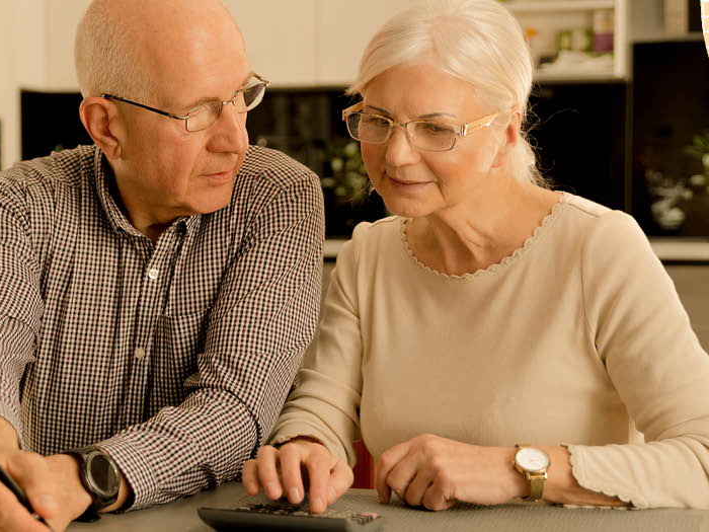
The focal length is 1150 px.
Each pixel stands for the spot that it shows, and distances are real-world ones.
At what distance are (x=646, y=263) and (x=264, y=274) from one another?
49 centimetres

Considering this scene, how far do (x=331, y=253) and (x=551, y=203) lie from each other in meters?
2.61

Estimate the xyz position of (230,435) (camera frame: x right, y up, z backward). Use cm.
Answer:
(-15, -20, -136)

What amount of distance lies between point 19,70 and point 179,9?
3.25m

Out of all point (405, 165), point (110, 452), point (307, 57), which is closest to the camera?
point (110, 452)

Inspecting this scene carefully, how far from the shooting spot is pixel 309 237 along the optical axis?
1584 mm

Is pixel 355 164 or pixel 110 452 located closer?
pixel 110 452

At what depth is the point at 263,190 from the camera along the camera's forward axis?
1.61 meters

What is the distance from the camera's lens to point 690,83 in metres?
4.49

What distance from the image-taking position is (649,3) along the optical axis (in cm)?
451

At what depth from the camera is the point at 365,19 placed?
4398mm

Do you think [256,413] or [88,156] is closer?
[256,413]

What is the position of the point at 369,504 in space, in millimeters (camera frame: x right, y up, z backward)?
(16, -261, -1264)

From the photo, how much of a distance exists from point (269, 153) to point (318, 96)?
300 centimetres

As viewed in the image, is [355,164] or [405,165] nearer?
[405,165]

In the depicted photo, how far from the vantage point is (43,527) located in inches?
42.0

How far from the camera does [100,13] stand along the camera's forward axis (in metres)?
1.55

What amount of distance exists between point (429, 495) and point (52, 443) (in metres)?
0.61

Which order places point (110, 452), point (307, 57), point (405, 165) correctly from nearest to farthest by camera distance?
point (110, 452) → point (405, 165) → point (307, 57)

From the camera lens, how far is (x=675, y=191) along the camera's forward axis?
178 inches

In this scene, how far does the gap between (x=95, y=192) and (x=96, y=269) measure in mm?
119

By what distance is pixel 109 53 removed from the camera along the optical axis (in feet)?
5.09

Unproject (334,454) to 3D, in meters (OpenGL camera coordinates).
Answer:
(-0.03, -0.25, -1.54)
